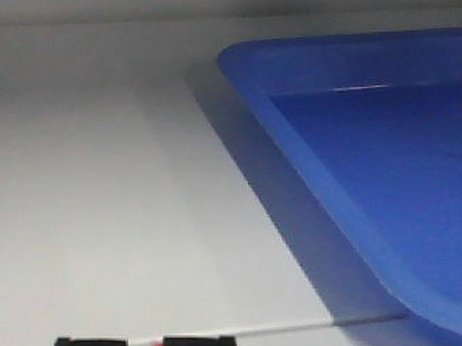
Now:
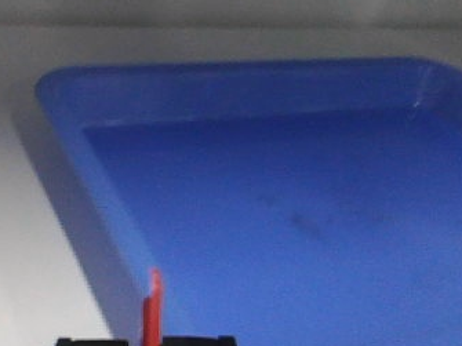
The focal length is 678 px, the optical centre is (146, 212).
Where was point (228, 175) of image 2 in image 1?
[415, 137]
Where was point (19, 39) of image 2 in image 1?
[196, 30]
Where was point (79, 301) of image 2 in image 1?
[273, 241]
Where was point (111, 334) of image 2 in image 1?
[307, 269]
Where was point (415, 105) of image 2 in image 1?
out of view
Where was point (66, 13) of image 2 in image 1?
[239, 5]
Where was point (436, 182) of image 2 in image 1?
out of view
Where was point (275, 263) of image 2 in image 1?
out of view
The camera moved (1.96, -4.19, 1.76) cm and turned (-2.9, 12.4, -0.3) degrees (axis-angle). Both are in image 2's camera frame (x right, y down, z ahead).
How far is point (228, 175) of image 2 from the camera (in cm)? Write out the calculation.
Same point in image 1: (415, 137)
Lens distortion: small
Without the rotation = (415, 137) rotated by (2.9, -12.4, 0.3) degrees = (258, 108)
Shift in y = 108 − 175 = -67 px
Pixels from centre = 108 − 212 = -104 px
Depth = (focal length × move down − pixels from centre × move ahead) / shift = (678 × (-4.19) − (-104) × 1.76) / (-67) = (-2840.82 − (-183.04)) / (-67) = -2657.78 / (-67) = 39.7 cm
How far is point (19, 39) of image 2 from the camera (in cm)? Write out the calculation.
Same point in image 1: (196, 30)
Lens distortion: small
Without the rotation = (196, 30) rotated by (2.9, -12.4, 0.3) degrees = (49, -9)
Shift in y = -9 − 39 = -48 px
Pixels from centre = -9 − 212 = -221 px
Depth = (focal length × move down − pixels from centre × move ahead) / shift = (678 × (-4.19) − (-221) × 1.76) / (-48) = (-2840.82 − (-388.96)) / (-48) = -2451.86 / (-48) = 51.1 cm
